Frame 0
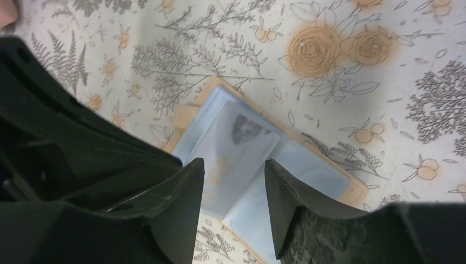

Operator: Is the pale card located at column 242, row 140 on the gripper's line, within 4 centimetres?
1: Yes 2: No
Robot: 1
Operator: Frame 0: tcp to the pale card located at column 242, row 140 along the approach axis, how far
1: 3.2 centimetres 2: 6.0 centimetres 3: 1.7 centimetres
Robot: 1
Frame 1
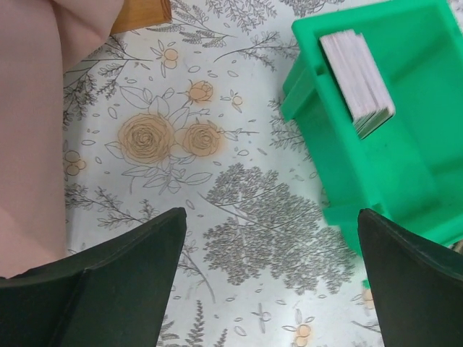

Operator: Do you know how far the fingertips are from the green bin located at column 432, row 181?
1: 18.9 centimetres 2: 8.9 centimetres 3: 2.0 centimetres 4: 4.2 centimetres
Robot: 1
